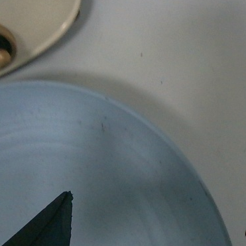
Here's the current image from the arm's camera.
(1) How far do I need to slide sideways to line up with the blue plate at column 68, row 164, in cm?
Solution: left by 5.6 centimetres
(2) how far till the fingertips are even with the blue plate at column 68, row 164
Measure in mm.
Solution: 53 millimetres
